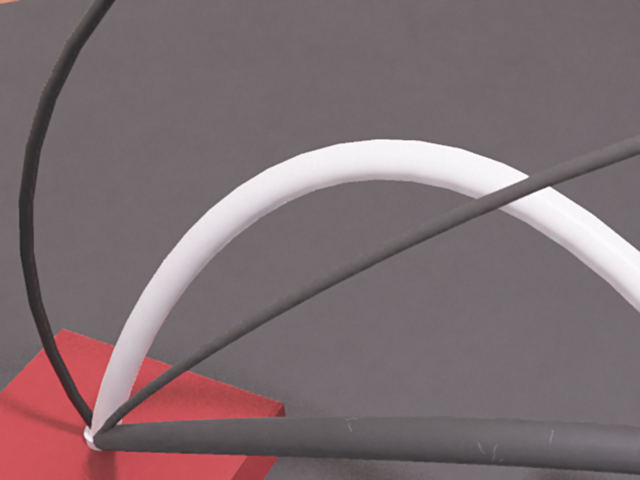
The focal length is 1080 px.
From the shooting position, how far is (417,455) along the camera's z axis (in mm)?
239

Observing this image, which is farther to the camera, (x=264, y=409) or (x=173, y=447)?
(x=264, y=409)

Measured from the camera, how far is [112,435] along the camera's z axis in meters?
0.395

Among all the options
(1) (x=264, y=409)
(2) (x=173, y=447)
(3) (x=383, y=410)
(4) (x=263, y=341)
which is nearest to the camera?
(2) (x=173, y=447)

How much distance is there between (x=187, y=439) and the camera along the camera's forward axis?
1.029 ft

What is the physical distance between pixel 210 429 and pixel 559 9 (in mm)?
566

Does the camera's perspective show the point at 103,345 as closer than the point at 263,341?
Yes

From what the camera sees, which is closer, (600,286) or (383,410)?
(383,410)

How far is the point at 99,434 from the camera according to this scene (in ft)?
1.395

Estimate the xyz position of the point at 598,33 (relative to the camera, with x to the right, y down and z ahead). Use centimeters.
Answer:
(19.3, -14.3, 75.0)

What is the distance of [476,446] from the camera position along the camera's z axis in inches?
9.05

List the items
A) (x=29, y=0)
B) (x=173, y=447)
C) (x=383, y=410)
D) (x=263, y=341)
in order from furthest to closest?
1. (x=29, y=0)
2. (x=263, y=341)
3. (x=383, y=410)
4. (x=173, y=447)

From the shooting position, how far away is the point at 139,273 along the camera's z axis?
1.900 ft

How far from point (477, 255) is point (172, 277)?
0.251 m

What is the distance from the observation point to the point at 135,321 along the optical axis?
0.379m

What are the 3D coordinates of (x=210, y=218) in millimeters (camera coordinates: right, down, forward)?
(-34, -7, 341)

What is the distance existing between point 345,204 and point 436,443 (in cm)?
38.6

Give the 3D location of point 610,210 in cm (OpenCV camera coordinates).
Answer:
(15.9, -1.6, 59.5)

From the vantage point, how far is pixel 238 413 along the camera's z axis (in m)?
0.457

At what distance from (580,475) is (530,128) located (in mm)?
267

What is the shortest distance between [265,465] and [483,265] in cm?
17.2

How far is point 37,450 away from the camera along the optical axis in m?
0.449
